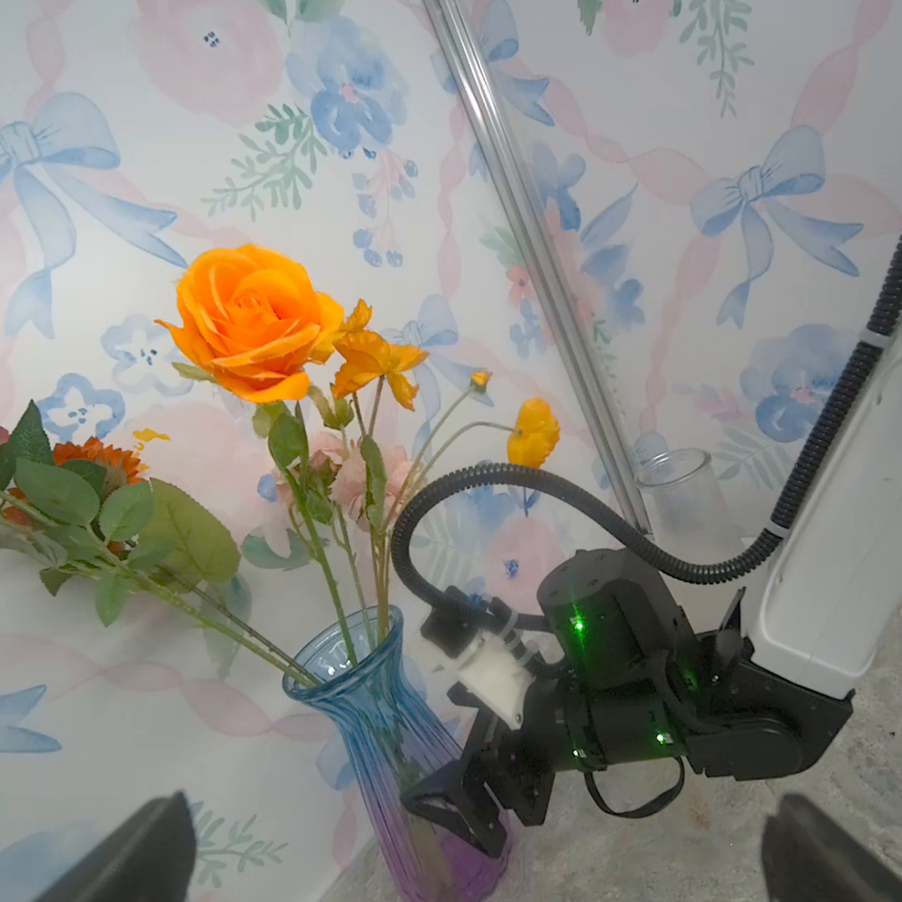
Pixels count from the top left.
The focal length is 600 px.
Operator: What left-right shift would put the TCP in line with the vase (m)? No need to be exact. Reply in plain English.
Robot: Something like 0.06 m to the left.
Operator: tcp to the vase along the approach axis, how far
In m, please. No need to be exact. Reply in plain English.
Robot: 0.27 m in the pointing direction.
